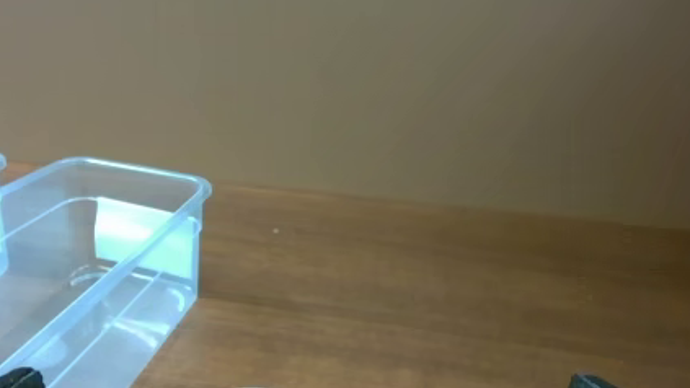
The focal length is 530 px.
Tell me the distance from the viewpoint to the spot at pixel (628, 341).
0.439 metres
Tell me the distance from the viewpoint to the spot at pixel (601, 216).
0.651 metres
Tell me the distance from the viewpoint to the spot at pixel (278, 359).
0.367 metres
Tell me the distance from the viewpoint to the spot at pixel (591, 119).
0.599 metres
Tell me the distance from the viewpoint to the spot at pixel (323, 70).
0.576 metres
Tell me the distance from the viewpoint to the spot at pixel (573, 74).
0.577 metres
